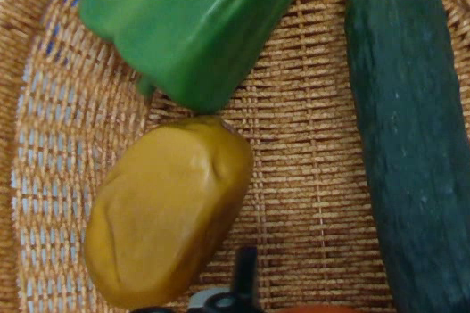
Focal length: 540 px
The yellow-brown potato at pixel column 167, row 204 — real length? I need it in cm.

~8.5 cm

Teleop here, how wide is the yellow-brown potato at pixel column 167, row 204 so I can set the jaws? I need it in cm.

~5.6 cm

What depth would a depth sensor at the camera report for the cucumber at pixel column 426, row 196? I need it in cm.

~18.5 cm

